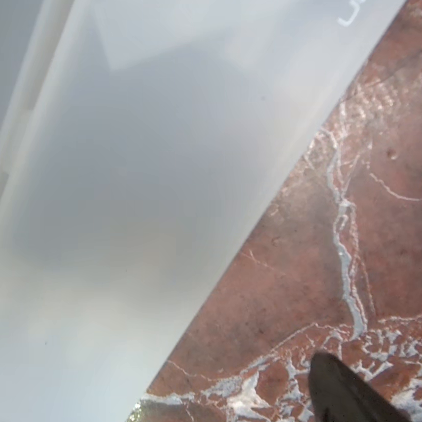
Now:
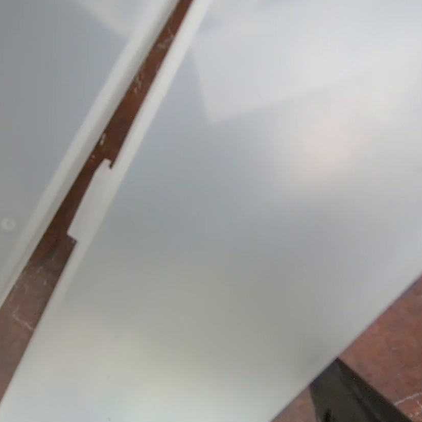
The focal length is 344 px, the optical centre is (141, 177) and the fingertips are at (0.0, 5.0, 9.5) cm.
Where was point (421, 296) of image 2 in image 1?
[298, 233]
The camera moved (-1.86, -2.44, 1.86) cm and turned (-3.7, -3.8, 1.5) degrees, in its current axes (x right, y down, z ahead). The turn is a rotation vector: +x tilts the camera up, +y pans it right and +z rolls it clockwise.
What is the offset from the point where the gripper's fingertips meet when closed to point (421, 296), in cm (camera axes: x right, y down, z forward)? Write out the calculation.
Same point in image 1: (298, 233)
Lens distortion: small
With the camera's turn undone = (298, 233) rotated by (3.7, 3.8, -1.5) degrees = (326, 207)
Shift in x = 326 - 421 = -95 px
Pixels from centre = 326 - 141 = 185 px
Depth = (focal length * move right - pixels from centre * move ahead) / shift = (344 * (-1.86) - 185 * 1.86) / (-95) = (-639.84 - 344.1) / (-95) = -983.94 / (-95) = 10.4 cm
Right of the camera ≈ 8.5 cm
Down from the camera ≈ 3.4 cm
Offset = (right, down, depth) - fingertips = (8.5, 3.4, 10.4) - (0.0, 5.0, 9.5) = (8.5, -1.6, 0.9) cm
Between the fingers? no
